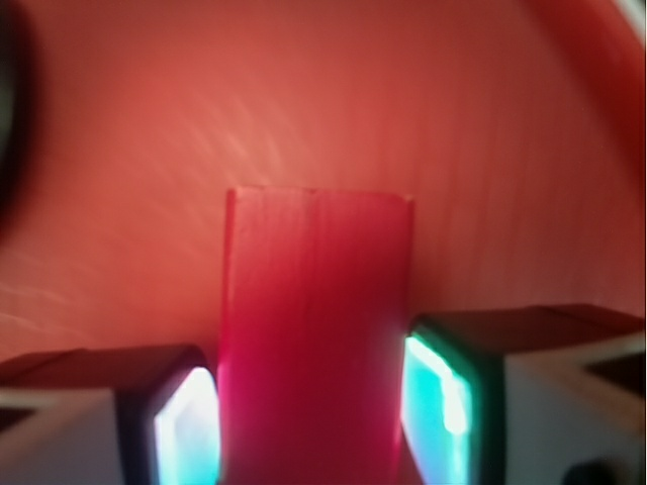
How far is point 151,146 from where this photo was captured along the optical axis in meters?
0.083

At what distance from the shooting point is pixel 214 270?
8.3 centimetres

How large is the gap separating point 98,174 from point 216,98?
0.118ft

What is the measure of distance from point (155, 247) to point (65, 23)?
6.6 centimetres

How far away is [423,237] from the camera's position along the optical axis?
0.082m

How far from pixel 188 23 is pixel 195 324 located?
7.7 centimetres

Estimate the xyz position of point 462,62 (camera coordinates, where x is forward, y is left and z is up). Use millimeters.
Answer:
(80, -39, 46)

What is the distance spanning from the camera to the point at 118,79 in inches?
3.24

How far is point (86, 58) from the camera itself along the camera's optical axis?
0.268 feet

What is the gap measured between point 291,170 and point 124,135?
44mm

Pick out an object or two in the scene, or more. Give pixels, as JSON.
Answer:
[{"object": "block", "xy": [315, 333]}]

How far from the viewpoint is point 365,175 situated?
8.2 cm

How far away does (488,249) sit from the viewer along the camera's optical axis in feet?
0.266

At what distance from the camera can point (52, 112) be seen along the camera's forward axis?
8.1 centimetres

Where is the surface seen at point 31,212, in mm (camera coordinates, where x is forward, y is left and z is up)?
(82, 72, 9)
